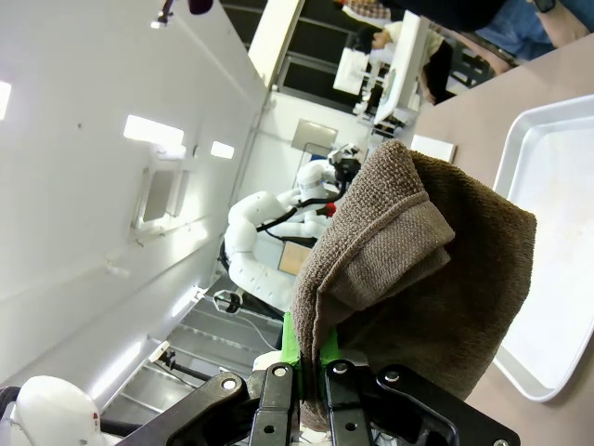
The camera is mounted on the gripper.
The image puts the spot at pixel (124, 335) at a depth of three hundred seven centimetres.
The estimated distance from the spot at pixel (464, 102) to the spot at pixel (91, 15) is two hundred five centimetres.
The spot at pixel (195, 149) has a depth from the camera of three hundred sixty-two centimetres.
